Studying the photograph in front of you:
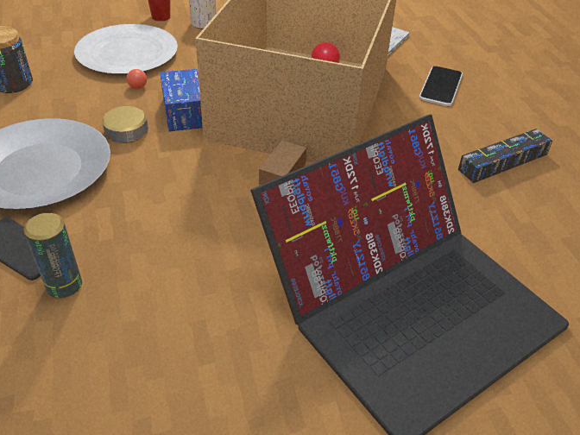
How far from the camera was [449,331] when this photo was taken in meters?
0.907

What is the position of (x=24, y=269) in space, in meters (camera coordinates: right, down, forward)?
(-0.411, 0.081, 0.977)

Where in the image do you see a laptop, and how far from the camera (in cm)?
(397, 280), 97.6 cm

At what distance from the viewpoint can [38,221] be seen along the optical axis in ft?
2.876

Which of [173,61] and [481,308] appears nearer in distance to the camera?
[481,308]

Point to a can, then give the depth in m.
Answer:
[125,124], 1.215 m

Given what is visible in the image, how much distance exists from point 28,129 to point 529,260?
960mm

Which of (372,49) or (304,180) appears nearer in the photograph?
(304,180)

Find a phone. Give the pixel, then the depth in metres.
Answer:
[441,85], 1.408 metres

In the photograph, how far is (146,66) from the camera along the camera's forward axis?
1.419 m

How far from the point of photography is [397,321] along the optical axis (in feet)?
3.010

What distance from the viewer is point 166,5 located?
1.578m

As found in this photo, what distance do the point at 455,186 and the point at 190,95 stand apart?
547 millimetres

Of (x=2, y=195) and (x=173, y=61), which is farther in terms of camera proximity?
(x=173, y=61)

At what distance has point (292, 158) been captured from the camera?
1.148 meters

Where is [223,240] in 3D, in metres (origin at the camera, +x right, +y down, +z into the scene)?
(-0.110, 0.038, 1.046)

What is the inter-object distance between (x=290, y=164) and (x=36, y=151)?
1.596 ft

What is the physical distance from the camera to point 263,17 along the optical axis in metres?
1.444

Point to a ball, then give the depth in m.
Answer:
[326,52], 1.395 m

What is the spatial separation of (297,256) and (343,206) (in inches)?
4.22

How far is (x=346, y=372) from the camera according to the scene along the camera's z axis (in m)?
0.854
